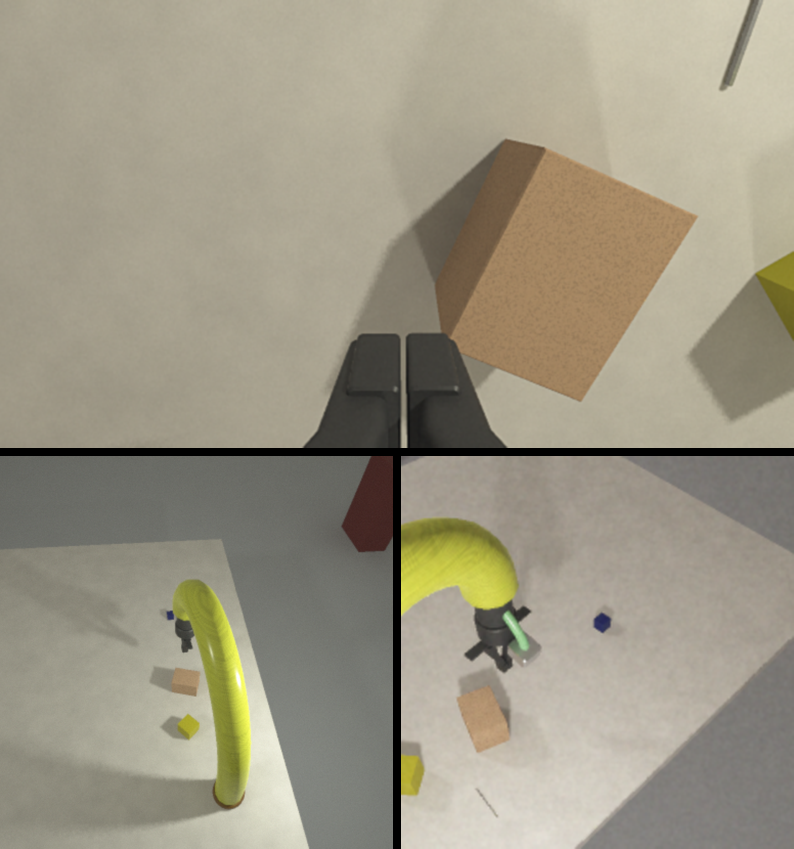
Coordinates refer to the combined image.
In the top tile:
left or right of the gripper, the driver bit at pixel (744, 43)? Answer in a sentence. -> The driver bit at pixel (744, 43) is positioned to the gripper's right.
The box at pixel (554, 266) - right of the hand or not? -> yes
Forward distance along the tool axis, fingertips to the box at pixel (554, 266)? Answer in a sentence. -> To be level with the box at pixel (554, 266), the gripper must still advance 6.8 cm.
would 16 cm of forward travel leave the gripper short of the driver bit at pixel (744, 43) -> no
